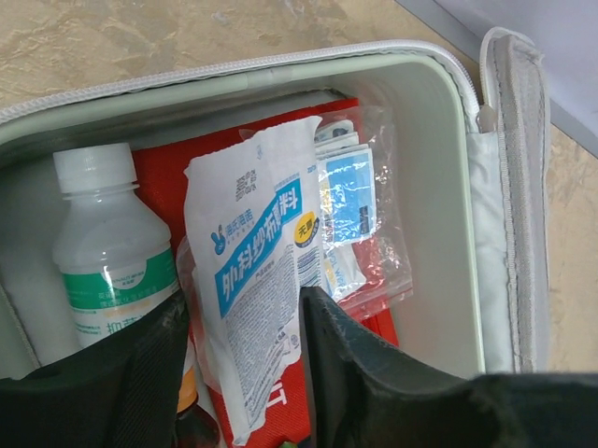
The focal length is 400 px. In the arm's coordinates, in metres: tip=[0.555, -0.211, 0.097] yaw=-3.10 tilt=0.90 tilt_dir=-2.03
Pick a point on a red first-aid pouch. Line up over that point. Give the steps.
Red first-aid pouch: pixel (163, 161)
Where the gripper would land: (252, 295)
Error right in the image ~ -0.016 m
Error up in the image ~ 0.053 m
Image right, in the arm's axes = (cos(yaw), sin(yaw)) = (cos(-3.10), sin(-3.10)) = (-0.999, -0.042)
Image up, in the arm's axes = (-sin(yaw), cos(yaw)) = (0.042, -0.999)
Move = error right * image right + error up * image up = -0.016 * (-0.999, -0.042) + 0.053 * (0.042, -0.999) = (0.018, -0.052) m
Goal = tip + move = (0.555, -0.211) + (0.018, -0.052) = (0.573, -0.263) m
Length of the move = sqrt(0.018**2 + (-0.052)**2) = 0.055 m
Lined up to begin with (within 0.02 m)? 0.055 >= 0.02, so no
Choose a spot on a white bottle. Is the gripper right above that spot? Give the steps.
White bottle: pixel (111, 247)
Where the gripper would land: (252, 295)
Error right in the image ~ -0.044 m
Error up in the image ~ 0.018 m
Image right, in the arm's axes = (cos(yaw), sin(yaw)) = (cos(-3.10), sin(-3.10)) = (-0.999, -0.042)
Image up, in the arm's axes = (-sin(yaw), cos(yaw)) = (0.042, -0.999)
Move = error right * image right + error up * image up = -0.044 * (-0.999, -0.042) + 0.018 * (0.042, -0.999) = (0.045, -0.016) m
Goal = tip + move = (0.555, -0.211) + (0.045, -0.016) = (0.600, -0.227) m
Length of the move = sqrt(0.045**2 + (-0.016)**2) = 0.048 m
Lined up (within 0.02 m)? 0.048 >= 0.02, so no
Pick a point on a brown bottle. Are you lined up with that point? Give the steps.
Brown bottle: pixel (193, 428)
Where the gripper would land: (252, 295)
Error right in the image ~ -0.010 m
Error up in the image ~ -0.069 m
Image right, in the arm's axes = (cos(yaw), sin(yaw)) = (cos(-3.10), sin(-3.10)) = (-0.999, -0.042)
Image up, in the arm's axes = (-sin(yaw), cos(yaw)) = (0.042, -0.999)
Move = error right * image right + error up * image up = -0.010 * (-0.999, -0.042) + (-0.069) * (0.042, -0.999) = (0.007, 0.069) m
Goal = tip + move = (0.555, -0.211) + (0.007, 0.069) = (0.562, -0.142) m
Length of the move = sqrt(0.007**2 + 0.069**2) = 0.069 m
Lined up (within 0.02 m)? 0.069 >= 0.02, so no
